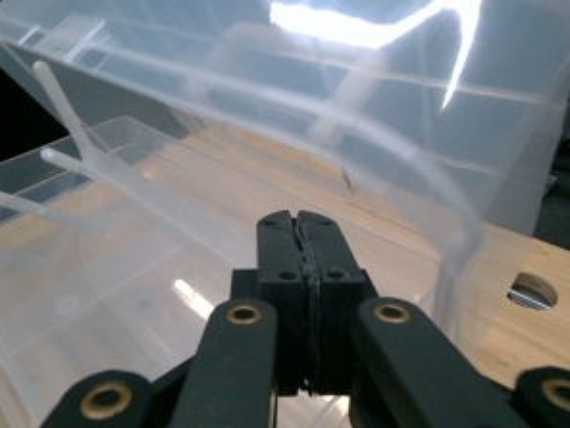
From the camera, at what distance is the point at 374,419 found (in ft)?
0.23

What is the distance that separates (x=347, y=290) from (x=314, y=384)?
21 millimetres

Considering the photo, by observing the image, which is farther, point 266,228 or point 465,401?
point 266,228

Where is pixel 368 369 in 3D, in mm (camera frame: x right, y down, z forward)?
(13, 24, 67)

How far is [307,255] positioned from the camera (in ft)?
0.31

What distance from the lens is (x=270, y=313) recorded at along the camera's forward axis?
7.1 centimetres

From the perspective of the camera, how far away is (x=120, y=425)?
0.05 meters

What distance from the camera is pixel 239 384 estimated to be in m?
0.05

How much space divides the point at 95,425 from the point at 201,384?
0.044 feet

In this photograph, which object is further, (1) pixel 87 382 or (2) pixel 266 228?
(2) pixel 266 228

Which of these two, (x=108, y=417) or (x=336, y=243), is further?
(x=336, y=243)

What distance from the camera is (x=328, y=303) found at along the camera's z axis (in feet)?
0.26

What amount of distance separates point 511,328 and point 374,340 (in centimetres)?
37.6

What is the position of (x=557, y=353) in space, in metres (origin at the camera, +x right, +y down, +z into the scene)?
(0.226, 0.116, 0.360)

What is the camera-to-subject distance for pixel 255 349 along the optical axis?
6.2cm

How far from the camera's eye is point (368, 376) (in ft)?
0.24

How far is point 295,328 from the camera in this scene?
0.08 meters

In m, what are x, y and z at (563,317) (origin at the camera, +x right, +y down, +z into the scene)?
(0.250, 0.093, 0.391)

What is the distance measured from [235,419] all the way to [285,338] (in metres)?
0.03

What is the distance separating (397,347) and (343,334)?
0.75 inches
